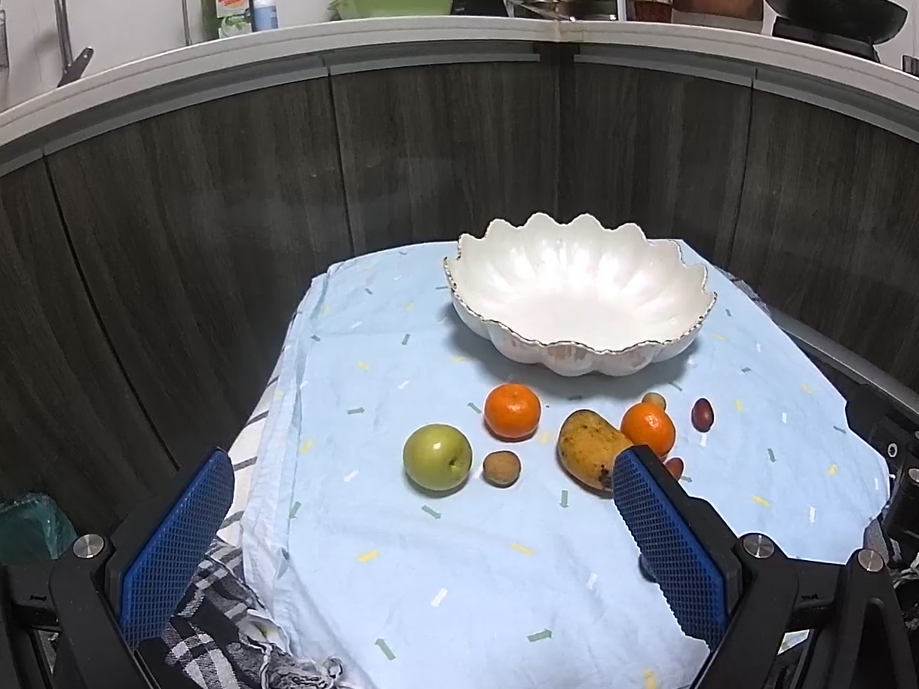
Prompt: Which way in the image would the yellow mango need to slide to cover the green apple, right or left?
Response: left

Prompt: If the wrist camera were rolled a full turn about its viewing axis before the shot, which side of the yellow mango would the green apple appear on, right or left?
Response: left

